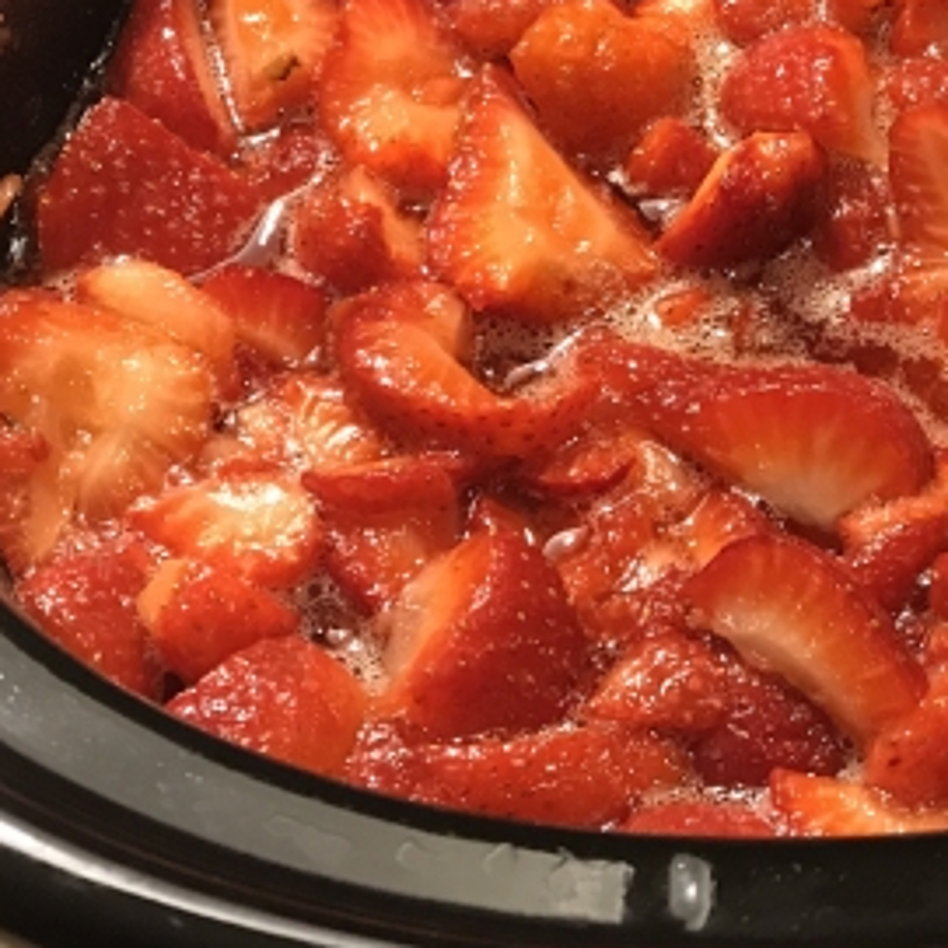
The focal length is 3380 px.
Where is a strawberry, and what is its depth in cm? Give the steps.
Position in the image: (526, 774)
Edge pixels: (348, 767), (690, 778)
Span in the image = √((690 − 348)² + (778 − 767)²) = 342 px
Physical span ≈ 3.6 cm
Distance = focal length × physical span / span in the image = 3380 × 3.6 / 342 = 35.6 cm
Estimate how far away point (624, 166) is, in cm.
43.1
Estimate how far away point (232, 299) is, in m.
0.413
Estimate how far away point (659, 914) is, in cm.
29.8
